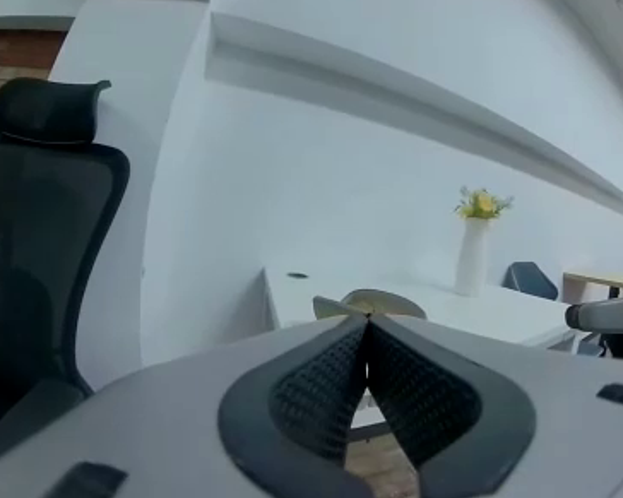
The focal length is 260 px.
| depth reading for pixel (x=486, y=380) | 6.0 cm |
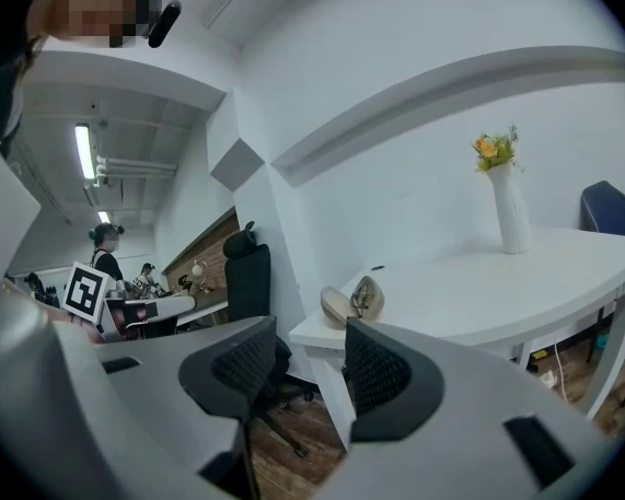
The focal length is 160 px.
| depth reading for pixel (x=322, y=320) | 36.5 cm |
